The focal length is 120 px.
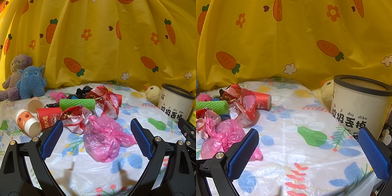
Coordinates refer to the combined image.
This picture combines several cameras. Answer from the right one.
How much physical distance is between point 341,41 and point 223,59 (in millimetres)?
618

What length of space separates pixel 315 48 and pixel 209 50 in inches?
22.56

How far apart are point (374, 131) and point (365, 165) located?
148 mm

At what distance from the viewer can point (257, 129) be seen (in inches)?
12.28

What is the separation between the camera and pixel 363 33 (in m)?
0.43

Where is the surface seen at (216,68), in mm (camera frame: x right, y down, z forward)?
(-418, -154, 540)

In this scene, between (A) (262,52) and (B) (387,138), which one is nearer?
(B) (387,138)

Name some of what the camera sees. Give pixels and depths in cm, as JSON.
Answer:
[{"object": "bin", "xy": [361, 105], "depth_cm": 28.0}]

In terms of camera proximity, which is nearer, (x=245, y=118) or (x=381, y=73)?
(x=245, y=118)

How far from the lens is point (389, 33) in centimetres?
32.4

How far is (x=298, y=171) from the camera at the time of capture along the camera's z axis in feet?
0.64

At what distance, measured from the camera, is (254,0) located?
39.9 centimetres

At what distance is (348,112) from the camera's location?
0.31 m

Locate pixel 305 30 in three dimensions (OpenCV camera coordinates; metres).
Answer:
(0.052, -0.368, 0.584)

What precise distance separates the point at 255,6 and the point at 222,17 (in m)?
0.21

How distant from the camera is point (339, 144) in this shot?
0.26m

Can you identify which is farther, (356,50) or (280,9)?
(356,50)

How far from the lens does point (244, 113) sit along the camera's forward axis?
11.89 inches
